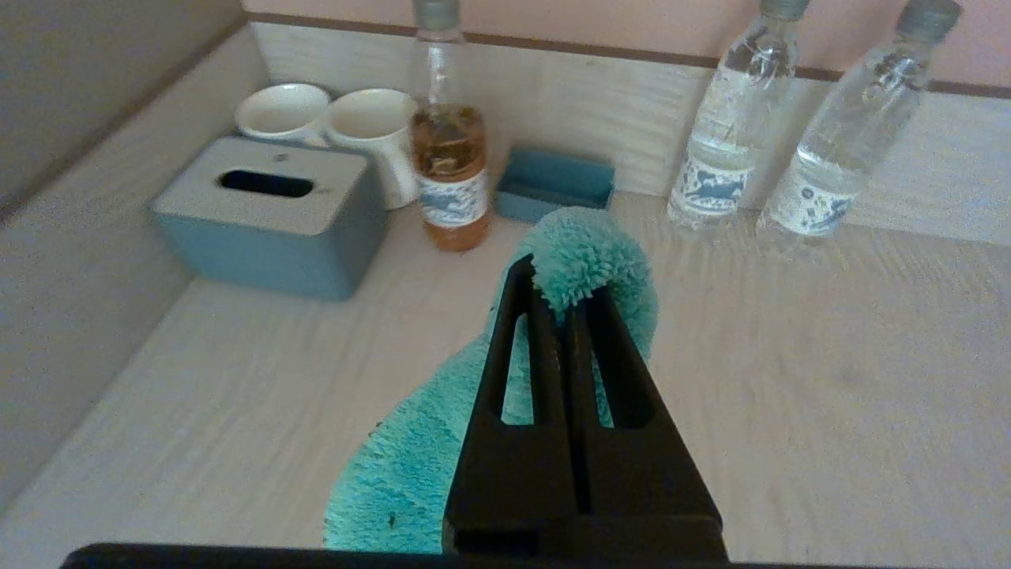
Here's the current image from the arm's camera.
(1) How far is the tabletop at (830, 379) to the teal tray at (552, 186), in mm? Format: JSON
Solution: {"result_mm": 303}
